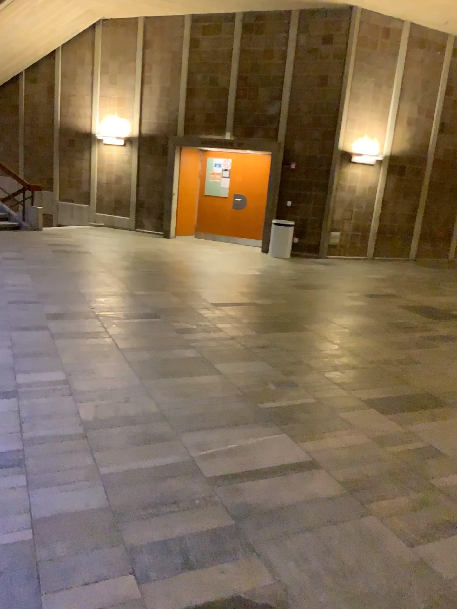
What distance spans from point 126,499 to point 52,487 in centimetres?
32

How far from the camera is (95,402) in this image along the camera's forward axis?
298 centimetres

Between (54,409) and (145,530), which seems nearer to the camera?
(145,530)

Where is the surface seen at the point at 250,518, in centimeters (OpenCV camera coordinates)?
(9, 91, 207)

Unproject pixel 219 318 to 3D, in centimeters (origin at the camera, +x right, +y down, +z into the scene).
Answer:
(-8, 21, 496)

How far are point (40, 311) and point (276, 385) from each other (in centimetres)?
245

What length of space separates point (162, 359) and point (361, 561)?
224cm

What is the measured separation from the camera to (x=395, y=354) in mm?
4355

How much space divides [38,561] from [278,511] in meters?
0.95

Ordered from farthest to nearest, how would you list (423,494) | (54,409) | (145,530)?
(54,409) → (423,494) → (145,530)

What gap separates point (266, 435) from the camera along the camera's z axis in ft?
9.13

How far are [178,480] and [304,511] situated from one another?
57 centimetres

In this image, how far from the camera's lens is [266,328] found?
477 centimetres

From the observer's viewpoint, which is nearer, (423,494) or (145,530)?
(145,530)

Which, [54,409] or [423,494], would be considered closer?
[423,494]

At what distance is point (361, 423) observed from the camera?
9.94ft

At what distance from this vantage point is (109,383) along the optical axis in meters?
3.28

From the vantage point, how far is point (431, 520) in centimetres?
217

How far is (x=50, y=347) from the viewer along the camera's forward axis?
382 cm

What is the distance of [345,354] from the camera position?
4.25 metres

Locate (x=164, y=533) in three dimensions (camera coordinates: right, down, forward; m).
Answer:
(-0.24, 0.90, 1.93)

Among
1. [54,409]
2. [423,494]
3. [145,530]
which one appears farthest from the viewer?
[54,409]

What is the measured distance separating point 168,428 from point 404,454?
1279 millimetres
